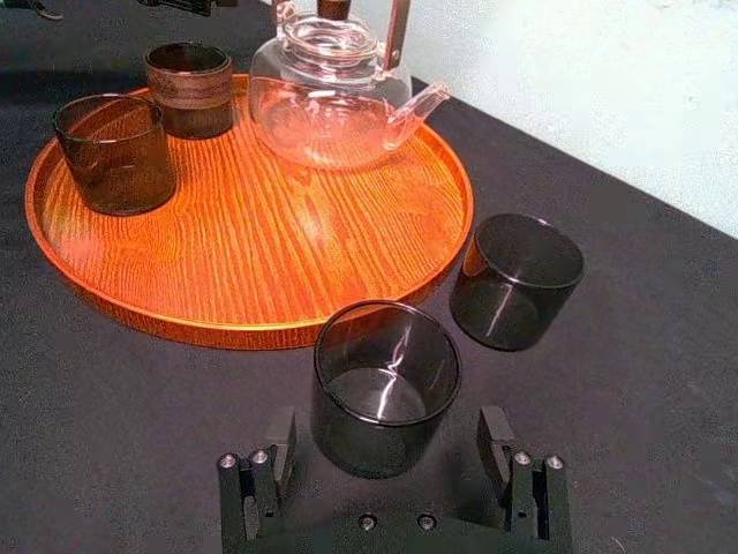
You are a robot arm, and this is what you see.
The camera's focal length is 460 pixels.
Work out how far point (151, 470) is from the camera's viewpoint.
approximately 0.207 m
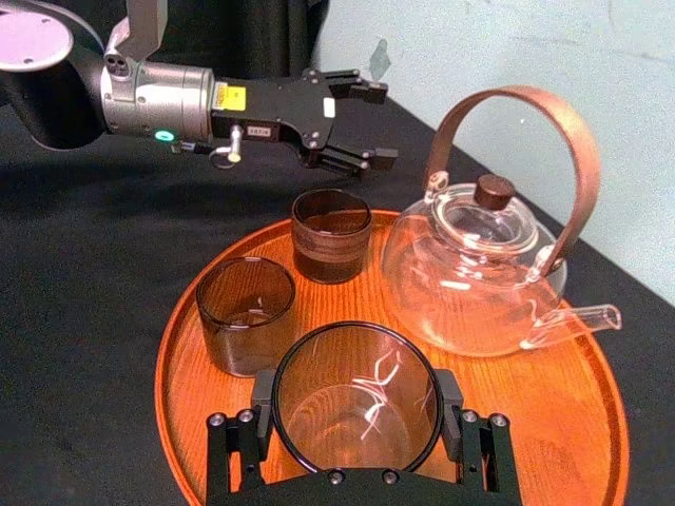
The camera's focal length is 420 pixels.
Work out how far point (47, 391) is from the camera's viewpoint.
approximately 0.281 m
